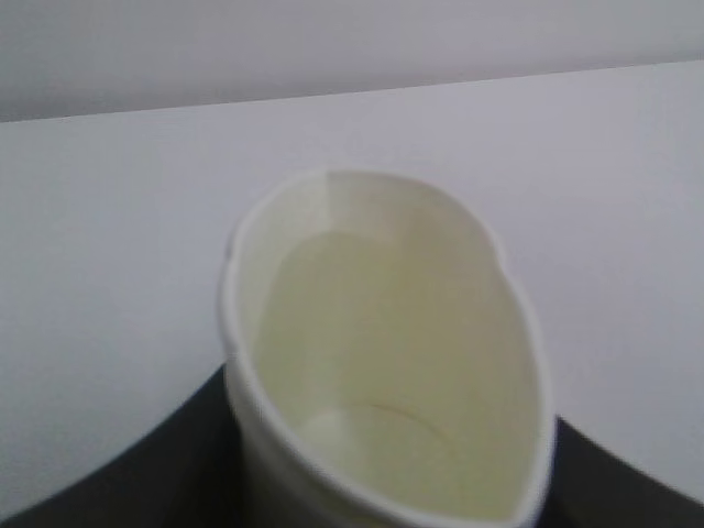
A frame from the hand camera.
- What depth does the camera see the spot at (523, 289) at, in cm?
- That's 22.3 cm.
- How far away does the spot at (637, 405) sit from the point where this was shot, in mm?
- Maybe 182 mm.
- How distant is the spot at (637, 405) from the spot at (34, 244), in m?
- They're about 0.236 m apart.
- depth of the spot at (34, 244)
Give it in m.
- 0.225 m from the camera.
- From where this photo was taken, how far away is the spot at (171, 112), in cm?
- It's 33.2 cm away.
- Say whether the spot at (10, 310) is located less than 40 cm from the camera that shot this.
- Yes.
